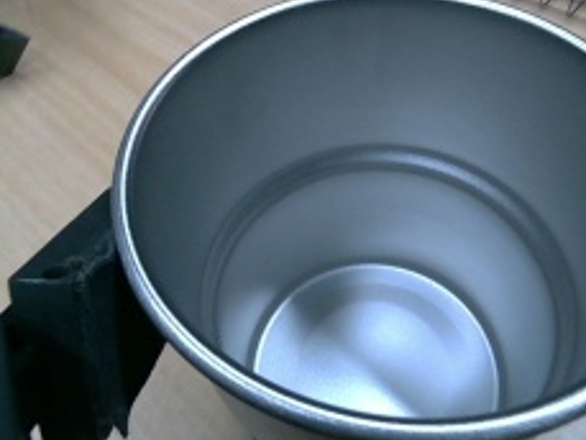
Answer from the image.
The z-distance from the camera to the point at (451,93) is 97 millimeters.
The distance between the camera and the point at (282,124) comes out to 98 millimeters.
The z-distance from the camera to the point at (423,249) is 121 millimeters.
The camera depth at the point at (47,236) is 197 millimeters.
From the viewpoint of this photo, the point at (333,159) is 108 millimeters away.
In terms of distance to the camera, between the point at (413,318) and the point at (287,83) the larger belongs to the point at (413,318).
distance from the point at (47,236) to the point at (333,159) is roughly 129 millimeters
